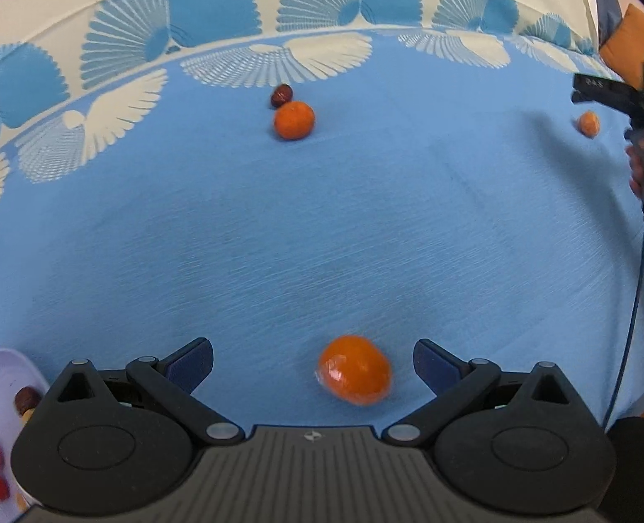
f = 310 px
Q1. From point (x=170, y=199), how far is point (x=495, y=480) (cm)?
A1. 26.1 cm.

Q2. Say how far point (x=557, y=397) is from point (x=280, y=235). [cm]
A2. 18.3 cm.

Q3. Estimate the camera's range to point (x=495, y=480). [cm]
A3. 4.0 cm.

